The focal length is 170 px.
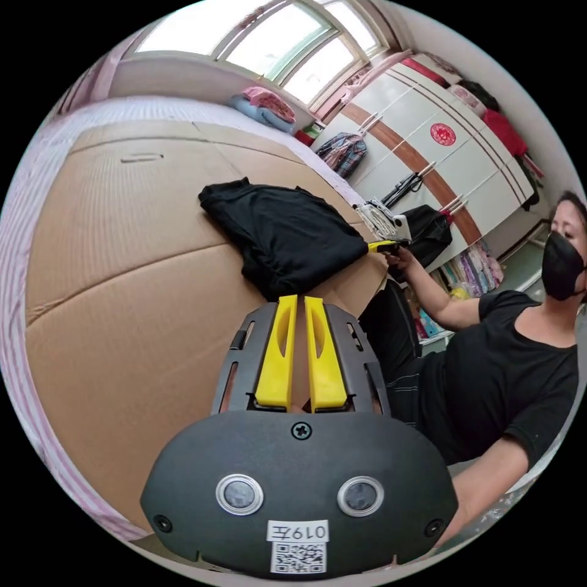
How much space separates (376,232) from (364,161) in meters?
2.635

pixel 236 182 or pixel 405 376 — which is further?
pixel 405 376

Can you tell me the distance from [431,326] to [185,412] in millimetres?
3875

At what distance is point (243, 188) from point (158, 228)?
1.245ft

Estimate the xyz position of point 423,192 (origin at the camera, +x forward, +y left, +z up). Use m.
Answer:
(2.310, -2.402, 1.981)

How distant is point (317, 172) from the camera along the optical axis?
1528 millimetres

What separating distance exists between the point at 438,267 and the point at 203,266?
3871 mm

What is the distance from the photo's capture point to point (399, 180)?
97.94 inches

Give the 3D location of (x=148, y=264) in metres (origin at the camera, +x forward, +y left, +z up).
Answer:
(0.277, 0.309, 0.072)

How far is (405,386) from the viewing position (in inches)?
24.40

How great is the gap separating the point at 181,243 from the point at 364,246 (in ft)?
2.671

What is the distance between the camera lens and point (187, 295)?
0.311 metres

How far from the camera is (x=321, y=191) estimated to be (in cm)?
112.5

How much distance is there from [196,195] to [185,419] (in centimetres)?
58.7

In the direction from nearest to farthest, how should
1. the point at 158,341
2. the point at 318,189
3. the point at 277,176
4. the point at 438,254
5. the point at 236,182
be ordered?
the point at 158,341 → the point at 236,182 → the point at 277,176 → the point at 318,189 → the point at 438,254

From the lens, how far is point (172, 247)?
0.326m

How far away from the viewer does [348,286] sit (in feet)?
2.260

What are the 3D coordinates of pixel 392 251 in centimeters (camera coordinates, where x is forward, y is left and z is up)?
(93.8, -60.2, 29.1)

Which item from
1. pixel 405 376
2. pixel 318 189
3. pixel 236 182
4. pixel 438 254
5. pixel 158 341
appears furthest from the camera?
pixel 438 254

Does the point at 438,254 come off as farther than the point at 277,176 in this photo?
Yes

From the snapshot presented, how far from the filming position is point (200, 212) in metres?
0.417

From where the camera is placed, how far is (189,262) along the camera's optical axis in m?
0.342

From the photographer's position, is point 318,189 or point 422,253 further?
point 422,253
